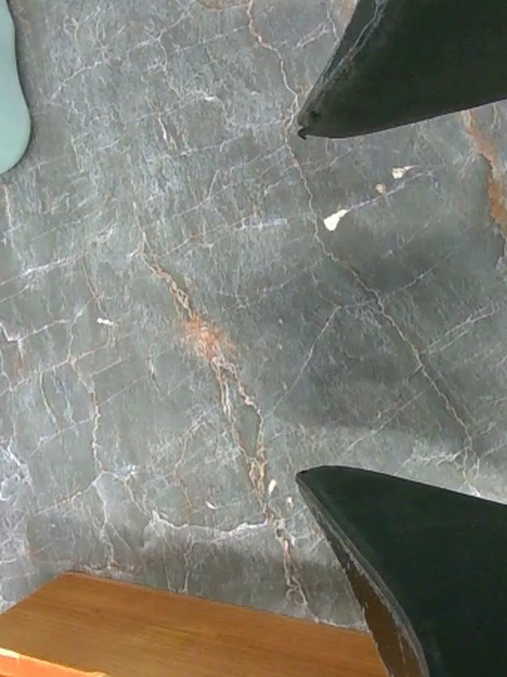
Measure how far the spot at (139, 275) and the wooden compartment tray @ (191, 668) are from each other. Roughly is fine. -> 5 inches
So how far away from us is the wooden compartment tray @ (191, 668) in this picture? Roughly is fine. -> 6 inches
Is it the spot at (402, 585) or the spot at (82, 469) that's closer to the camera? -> The spot at (402, 585)
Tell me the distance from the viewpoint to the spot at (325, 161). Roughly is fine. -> 7 inches
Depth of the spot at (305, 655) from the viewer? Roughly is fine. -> 6 inches
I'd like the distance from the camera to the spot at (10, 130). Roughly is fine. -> 8 inches
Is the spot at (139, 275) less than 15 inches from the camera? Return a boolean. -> True
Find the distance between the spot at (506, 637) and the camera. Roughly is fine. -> 3 inches
